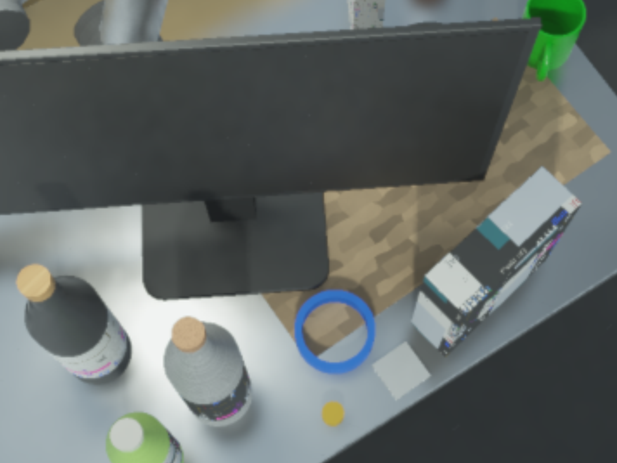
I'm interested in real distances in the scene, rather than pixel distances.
Measured point to point, pixel (316, 205) and pixel (441, 202) are 15 cm apart.
The z-distance from the camera to the tile at pixel (401, 370) is 126 cm.
Of pixel (316, 205) and pixel (345, 141), the one nearer the lens is pixel (345, 141).
Between pixel (52, 399) and pixel (87, 96), the one that lies farther from the camera is pixel (52, 399).
